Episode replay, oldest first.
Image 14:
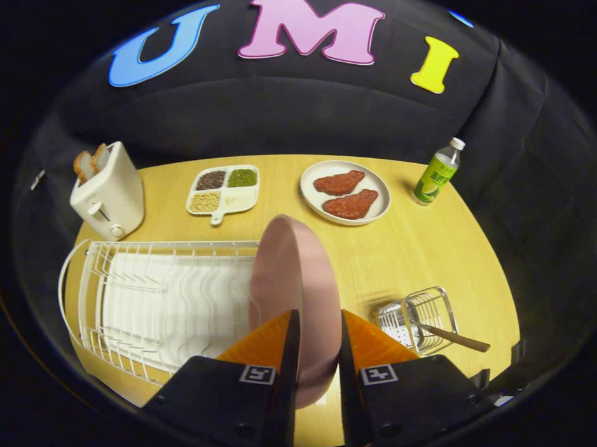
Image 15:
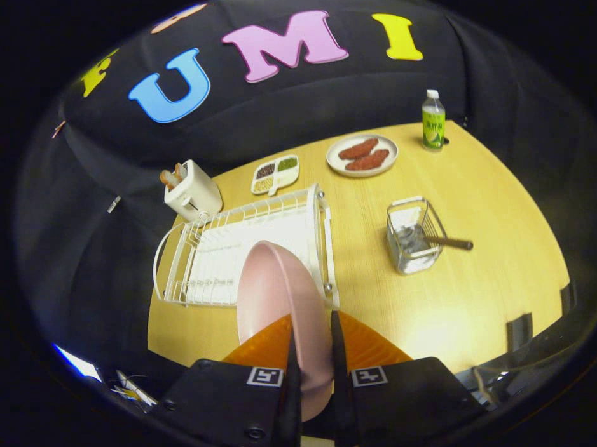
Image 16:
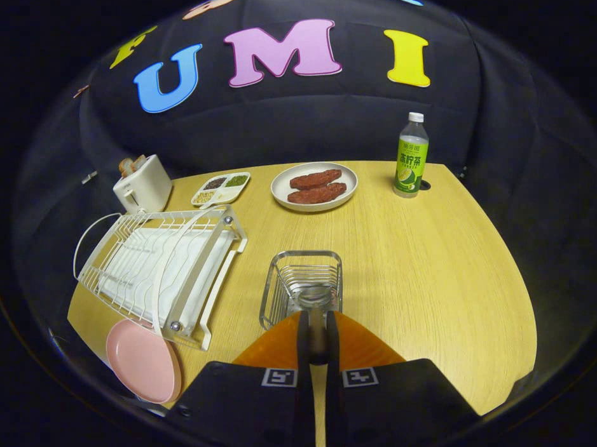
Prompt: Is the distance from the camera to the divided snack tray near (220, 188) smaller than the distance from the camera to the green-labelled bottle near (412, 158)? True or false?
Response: false

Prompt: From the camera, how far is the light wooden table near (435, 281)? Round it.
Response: 24 centimetres

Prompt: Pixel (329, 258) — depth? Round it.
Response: 31 centimetres

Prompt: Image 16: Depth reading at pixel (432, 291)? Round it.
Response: 23 centimetres

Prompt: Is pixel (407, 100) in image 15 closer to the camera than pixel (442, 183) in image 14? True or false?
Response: false

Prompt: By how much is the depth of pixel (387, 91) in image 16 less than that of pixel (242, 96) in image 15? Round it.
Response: 9 centimetres

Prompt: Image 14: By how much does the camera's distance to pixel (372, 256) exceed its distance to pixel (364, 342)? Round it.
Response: 26 centimetres

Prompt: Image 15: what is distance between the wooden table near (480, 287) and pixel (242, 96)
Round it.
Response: 86 centimetres

